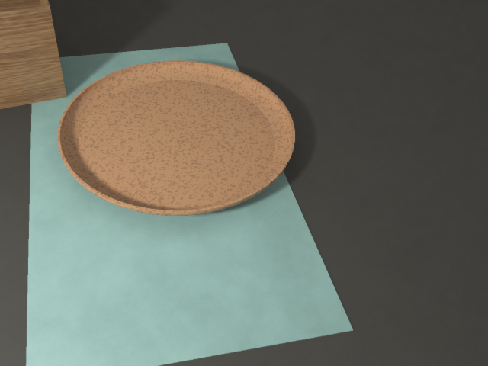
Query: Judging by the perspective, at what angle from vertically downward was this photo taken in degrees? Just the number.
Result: 45
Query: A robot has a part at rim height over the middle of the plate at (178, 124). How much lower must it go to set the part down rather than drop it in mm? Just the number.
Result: 15
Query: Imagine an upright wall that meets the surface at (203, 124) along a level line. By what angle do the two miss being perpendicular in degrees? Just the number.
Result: 0
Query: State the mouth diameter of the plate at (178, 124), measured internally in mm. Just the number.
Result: 250
